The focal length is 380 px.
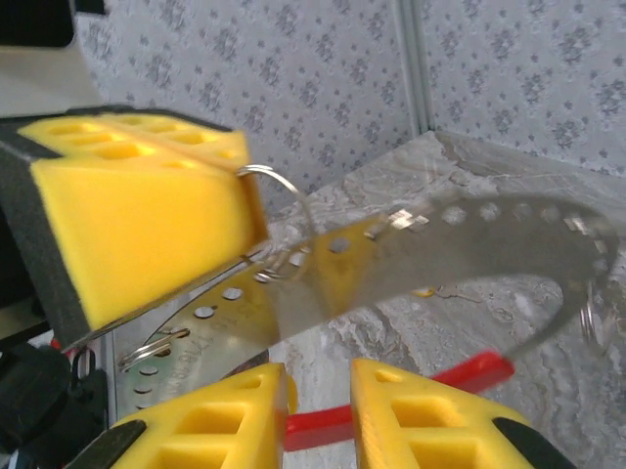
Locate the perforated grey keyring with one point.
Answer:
(460, 220)

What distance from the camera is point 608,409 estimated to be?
0.308 m

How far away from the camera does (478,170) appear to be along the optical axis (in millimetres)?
641

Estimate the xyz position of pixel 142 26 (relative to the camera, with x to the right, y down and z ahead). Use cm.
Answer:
(-25.5, -30.9, 56.0)

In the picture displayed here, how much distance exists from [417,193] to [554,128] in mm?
235

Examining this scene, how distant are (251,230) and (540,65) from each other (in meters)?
0.664

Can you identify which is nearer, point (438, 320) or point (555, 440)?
point (555, 440)

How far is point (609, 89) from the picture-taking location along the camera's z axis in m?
0.506

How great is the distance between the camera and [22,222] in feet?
0.265

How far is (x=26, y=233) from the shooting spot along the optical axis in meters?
0.082

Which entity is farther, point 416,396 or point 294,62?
point 294,62

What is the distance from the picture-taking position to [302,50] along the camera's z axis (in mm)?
683

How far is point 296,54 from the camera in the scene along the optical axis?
681 mm

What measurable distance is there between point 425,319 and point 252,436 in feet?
1.315

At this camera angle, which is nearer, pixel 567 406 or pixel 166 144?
pixel 166 144

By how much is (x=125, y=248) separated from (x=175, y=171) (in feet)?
0.056

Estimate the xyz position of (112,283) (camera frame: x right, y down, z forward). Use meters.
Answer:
(-0.038, 0.009, 0.072)

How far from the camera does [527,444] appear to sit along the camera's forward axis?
56mm
